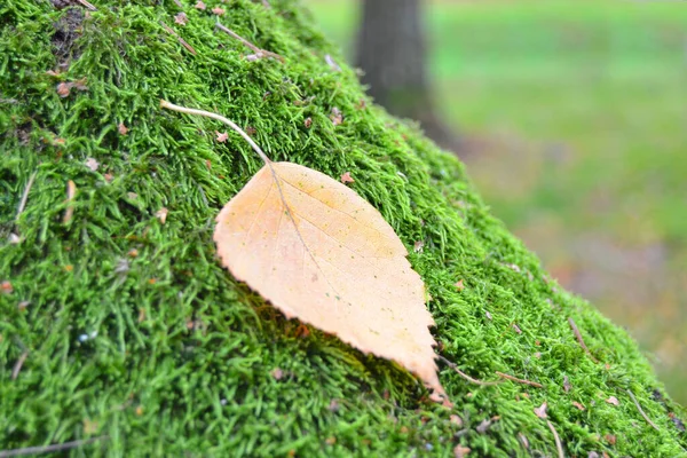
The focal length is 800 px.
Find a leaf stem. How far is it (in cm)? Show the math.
Location: (221, 120)
Opposite edges: (160, 100), (270, 160)
Apparent span = √((270 − 160)² + (160 − 100)²) = 125 px
Physical span ≈ 2.3 cm
Distance = focal length × physical span / apparent span = 800 × 2.3 / 125 = 14.7 cm
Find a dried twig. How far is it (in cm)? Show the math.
Location: (250, 44)
Opposite edges: (215, 24), (283, 61)
Apparent span = √((283 − 215)² + (61 − 24)²) = 77 px
Physical span ≈ 1.6 cm
Distance = focal length × physical span / apparent span = 800 × 1.6 / 77 = 16.6 cm
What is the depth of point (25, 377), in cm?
12.2
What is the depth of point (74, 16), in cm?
15.0
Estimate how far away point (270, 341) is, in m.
0.130
